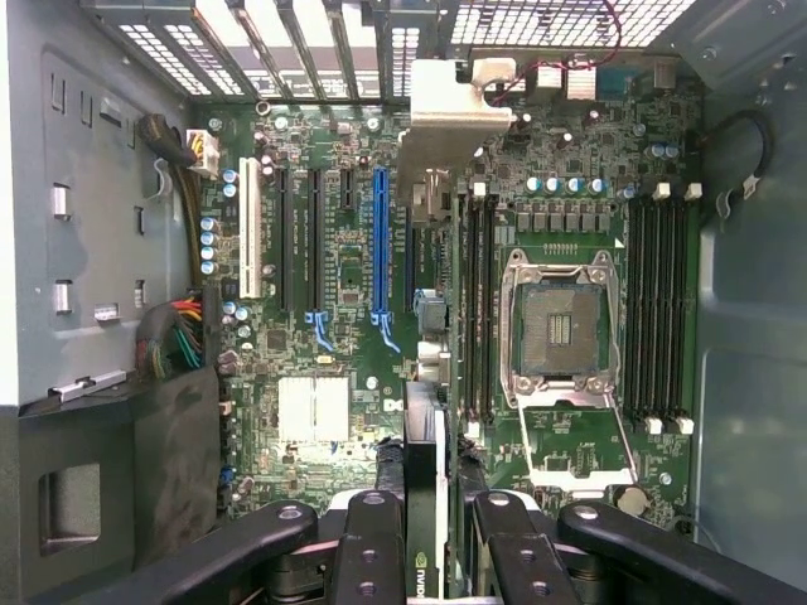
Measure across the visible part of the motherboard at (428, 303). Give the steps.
Real size ≈ 30.2 cm
Edges: (225, 303), (694, 303)
Size in pixels = 694 - 225 = 469 px
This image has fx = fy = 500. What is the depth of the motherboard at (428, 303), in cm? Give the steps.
Distance = focal length · real size / size in pixels = 500 · 30.2 / 469 = 32.2 cm
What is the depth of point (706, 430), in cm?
31.3
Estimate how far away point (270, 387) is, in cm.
32.1
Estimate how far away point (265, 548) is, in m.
0.087
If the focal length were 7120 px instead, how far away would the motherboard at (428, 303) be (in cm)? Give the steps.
Distance = focal length · real size / size in pixels = 7120 · 30.2 / 469 = 458.5 cm
